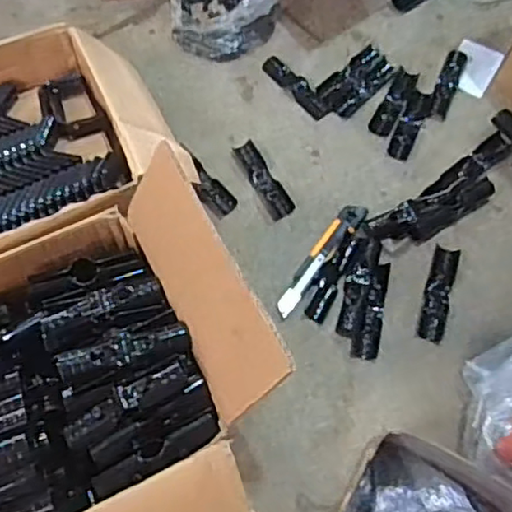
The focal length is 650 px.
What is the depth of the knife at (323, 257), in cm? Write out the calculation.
Edges: (360, 206), (277, 313)
Physical span parallel to the image plane ≈ 17.8 cm
Span in the image = √((360 - 277)² + (313 - 206)²) = 135 px
Depth = focal length × physical span / span in the image = 650 × 17.8 / 135 = 85.7 cm
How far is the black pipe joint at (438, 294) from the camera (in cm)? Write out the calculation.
Edges: (447, 248), (428, 342)
Physical span parallel to the image plane ≈ 12.2 cm
Span in the image = √((447 - 428)² + (342 - 248)²) = 96 px
Depth = focal length × physical span / span in the image = 650 × 12.2 / 96 = 82.6 cm
